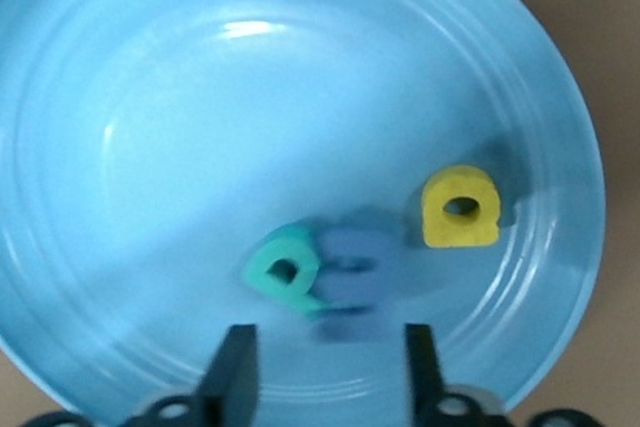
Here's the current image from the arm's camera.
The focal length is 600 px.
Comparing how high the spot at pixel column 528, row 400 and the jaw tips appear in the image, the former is lower.
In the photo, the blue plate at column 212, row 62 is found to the left of the gripper.
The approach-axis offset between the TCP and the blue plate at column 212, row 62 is 21 mm.
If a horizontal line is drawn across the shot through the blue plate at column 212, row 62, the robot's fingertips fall below it.
